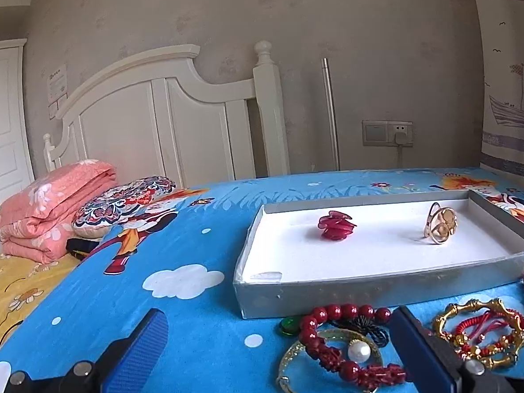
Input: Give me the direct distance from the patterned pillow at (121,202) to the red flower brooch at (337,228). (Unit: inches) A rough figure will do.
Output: 25in
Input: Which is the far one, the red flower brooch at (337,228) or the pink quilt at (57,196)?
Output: the pink quilt
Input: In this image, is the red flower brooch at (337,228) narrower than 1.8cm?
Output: no
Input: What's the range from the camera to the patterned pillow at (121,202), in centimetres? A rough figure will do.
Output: 67cm
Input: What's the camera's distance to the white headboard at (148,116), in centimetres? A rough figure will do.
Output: 96cm
